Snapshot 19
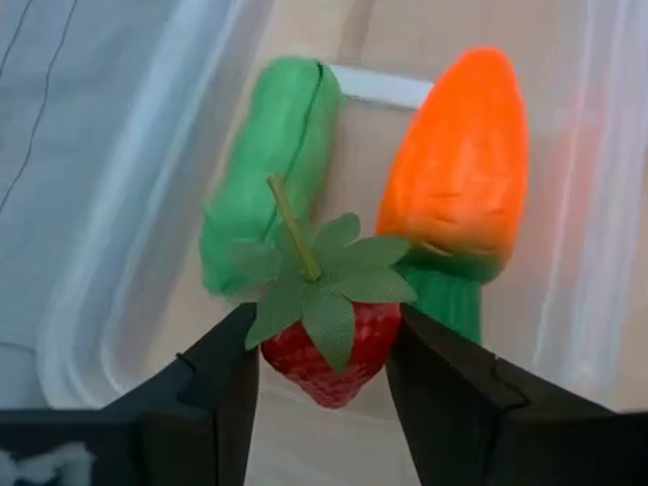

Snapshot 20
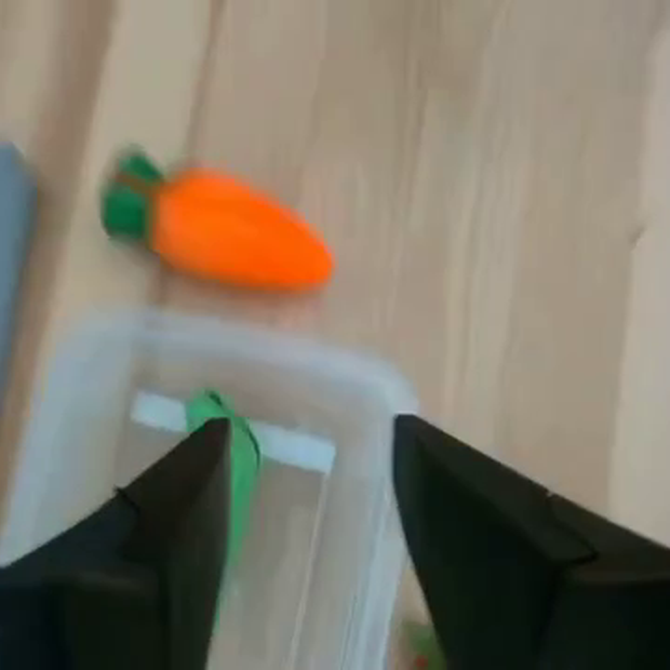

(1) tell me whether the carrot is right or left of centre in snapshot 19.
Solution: right
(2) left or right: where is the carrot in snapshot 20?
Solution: left
